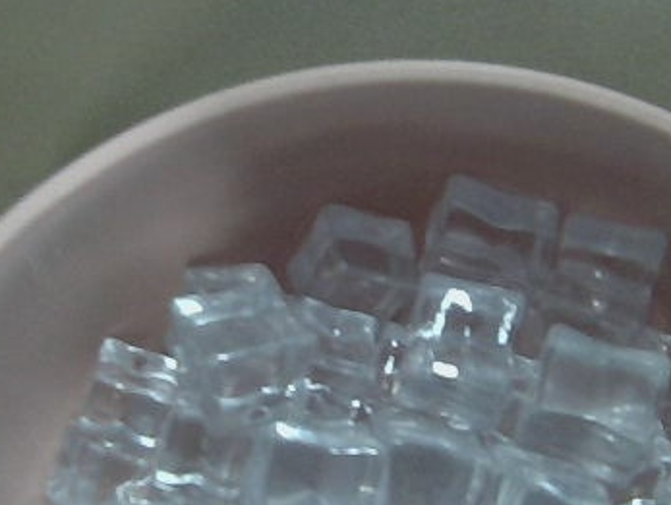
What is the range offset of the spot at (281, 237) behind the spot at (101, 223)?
4.1cm
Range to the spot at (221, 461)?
18.4cm
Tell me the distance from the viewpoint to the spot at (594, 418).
18.1cm
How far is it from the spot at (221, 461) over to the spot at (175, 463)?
1.0cm
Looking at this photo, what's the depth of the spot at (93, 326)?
19.0cm
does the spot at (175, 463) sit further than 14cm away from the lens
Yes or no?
yes
